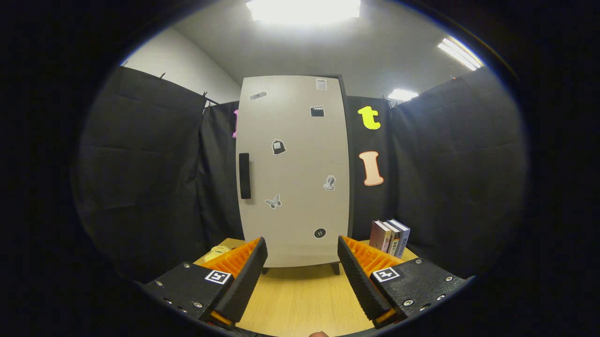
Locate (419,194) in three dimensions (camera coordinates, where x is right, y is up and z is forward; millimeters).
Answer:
(846, -167, 890)

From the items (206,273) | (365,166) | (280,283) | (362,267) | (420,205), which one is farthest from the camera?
(365,166)

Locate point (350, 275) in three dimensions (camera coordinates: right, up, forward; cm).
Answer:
(3.9, -9.8, 9.7)

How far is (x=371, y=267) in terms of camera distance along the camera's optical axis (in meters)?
0.084

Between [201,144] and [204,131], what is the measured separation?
12.5cm

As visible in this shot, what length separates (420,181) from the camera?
0.893 meters

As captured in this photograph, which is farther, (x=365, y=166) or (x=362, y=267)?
(x=365, y=166)

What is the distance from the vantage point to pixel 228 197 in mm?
980

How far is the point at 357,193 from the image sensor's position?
1.126 meters

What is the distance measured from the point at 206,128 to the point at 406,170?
1643 mm

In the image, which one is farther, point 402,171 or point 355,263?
point 402,171

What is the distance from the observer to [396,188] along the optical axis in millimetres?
1101

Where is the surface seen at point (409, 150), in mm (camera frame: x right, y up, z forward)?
(845, 221, 1004)

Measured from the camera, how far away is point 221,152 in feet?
3.292

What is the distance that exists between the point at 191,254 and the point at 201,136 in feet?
3.406

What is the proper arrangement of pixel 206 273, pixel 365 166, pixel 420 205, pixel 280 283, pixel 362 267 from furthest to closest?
pixel 365 166
pixel 420 205
pixel 280 283
pixel 362 267
pixel 206 273

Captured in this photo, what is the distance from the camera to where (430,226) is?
74.2cm

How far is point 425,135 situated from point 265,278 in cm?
143.1

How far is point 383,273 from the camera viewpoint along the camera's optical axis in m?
0.067

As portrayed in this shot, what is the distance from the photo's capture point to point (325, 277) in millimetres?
520

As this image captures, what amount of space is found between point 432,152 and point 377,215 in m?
0.708

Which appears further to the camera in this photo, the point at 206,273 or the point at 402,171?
the point at 402,171

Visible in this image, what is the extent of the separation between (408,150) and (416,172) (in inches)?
8.73
